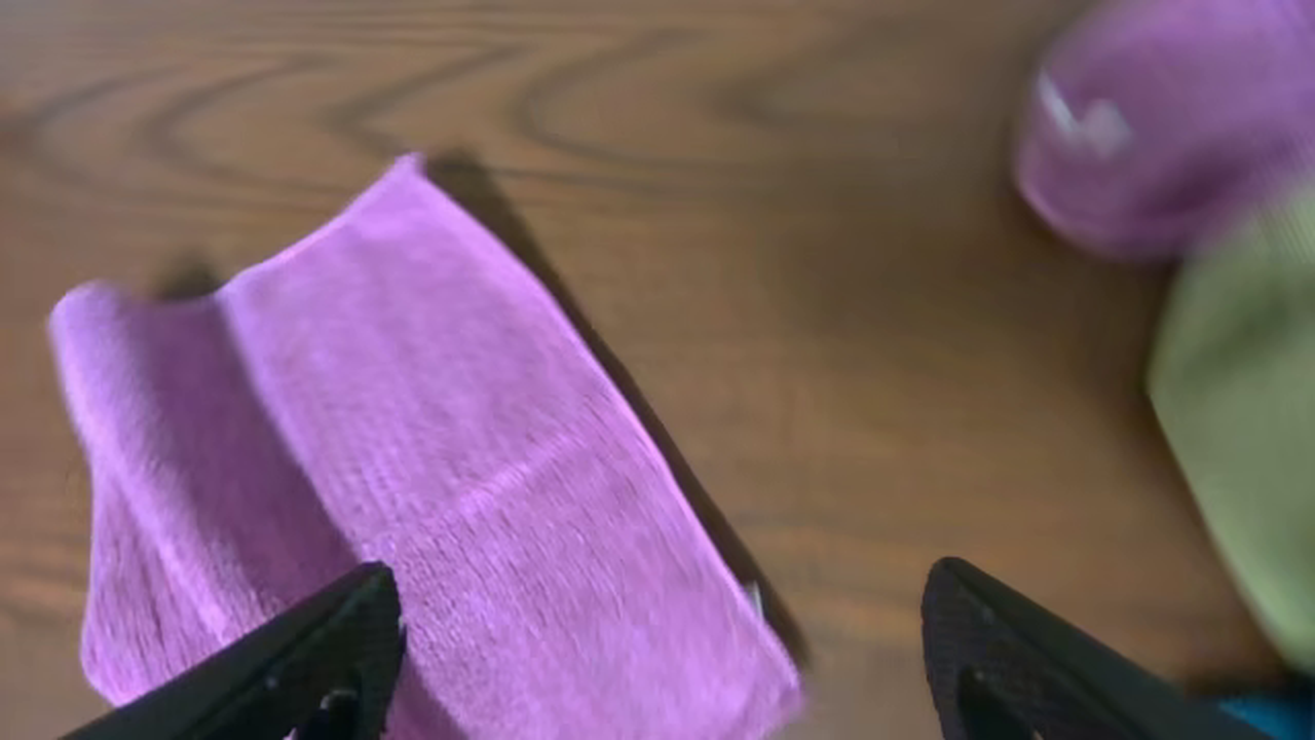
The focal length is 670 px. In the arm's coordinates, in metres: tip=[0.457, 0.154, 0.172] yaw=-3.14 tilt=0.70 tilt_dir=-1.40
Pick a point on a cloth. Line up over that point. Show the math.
Cloth: pixel (362, 410)
Spot straight below the gripper: (714, 568)
Error right in the picture ≈ -0.157 m
Error up in the picture ≈ 0.067 m
Picture right, in the arm's axes = (cos(yaw), sin(yaw)) = (cos(-3.14), sin(-3.14)) = (-1.000, -0.002)
Picture up, in the arm's axes = (-sin(yaw), cos(yaw)) = (0.002, -1.000)
Move = error right × picture right + error up × picture up = -0.157 × (-1.000, -0.002) + 0.067 × (0.002, -1.000) = (0.157, -0.067) m
Target = tip + move = (0.457, 0.154) + (0.157, -0.067) = (0.614, 0.087) m
Distance to move = √(0.157² + (-0.067)²) = 0.171 m
Lined up already (within 0.02 m)? 0.171 ≥ 0.02, so no
